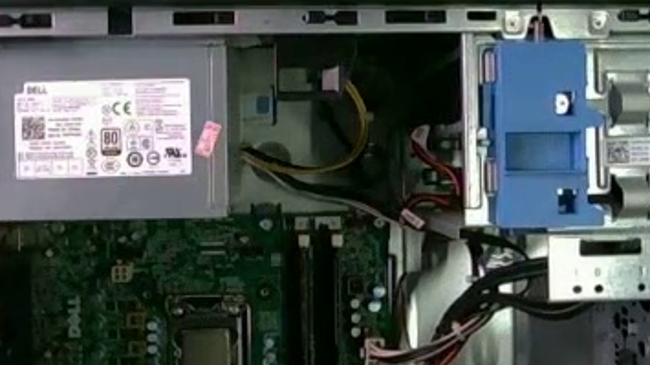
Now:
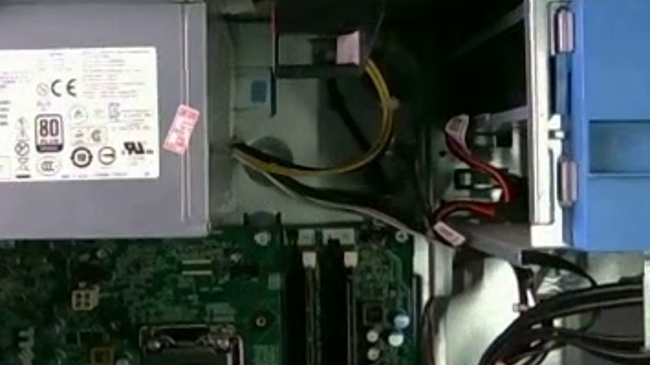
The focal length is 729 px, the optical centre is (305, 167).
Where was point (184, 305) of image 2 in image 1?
[202, 278]
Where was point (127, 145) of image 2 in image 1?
[168, 150]
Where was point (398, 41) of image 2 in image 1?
[377, 64]
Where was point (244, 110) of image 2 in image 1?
[251, 120]
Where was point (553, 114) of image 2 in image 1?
[481, 128]
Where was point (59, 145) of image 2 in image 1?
[118, 150]
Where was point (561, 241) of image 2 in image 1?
[486, 220]
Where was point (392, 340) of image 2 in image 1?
[371, 307]
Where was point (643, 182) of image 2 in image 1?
[546, 177]
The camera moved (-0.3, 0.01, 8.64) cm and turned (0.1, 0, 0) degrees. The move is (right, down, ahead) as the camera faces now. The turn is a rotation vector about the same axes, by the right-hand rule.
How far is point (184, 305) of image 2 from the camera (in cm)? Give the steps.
Same point in image 1: (202, 278)
Lens distortion: small
Without the rotation = (202, 278) rotated by (-0.1, 0, 0) degrees = (202, 279)
Parallax in y = 279 - 305 = -26 px
Pixels from centre = 279 - 167 = 112 px
Depth = (focal length × move down - pixels from centre × move ahead) / parallax = (729 × 0.01 - 112 × 8.64) / (-26) = (7.29 - 967.68) / (-26) = -960.39 / (-26) = 36.9 cm
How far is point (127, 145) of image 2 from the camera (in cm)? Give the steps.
Same point in image 1: (168, 150)
Lens distortion: small
Without the rotation = (168, 150) rotated by (-0.1, 0, 0) degrees = (168, 151)
Parallax in x = 168 - 127 = 41 px
Pixels from centre = 168 - 305 = -137 px
Depth = (focal length × move right - pixels from centre × move ahead) / parallax = (729 × (-0.3) - (-137) × 8.64) / 41 = (-218.7 - (-1183.68)) / 41 = 964.98 / 41 = 23.5 cm
